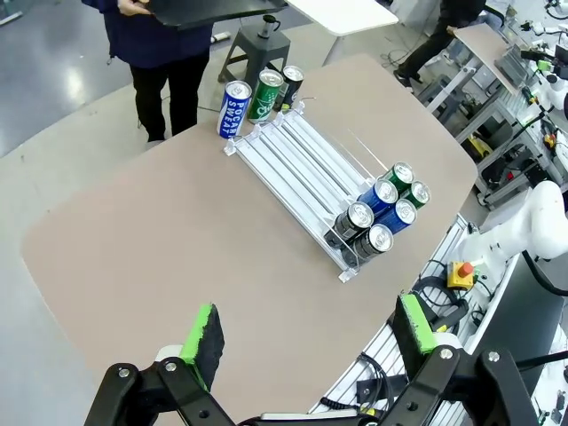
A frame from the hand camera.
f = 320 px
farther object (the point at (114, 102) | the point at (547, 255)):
point at (114, 102)
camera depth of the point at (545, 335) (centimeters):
86.4
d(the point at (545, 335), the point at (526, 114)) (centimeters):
164.8
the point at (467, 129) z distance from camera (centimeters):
187.6
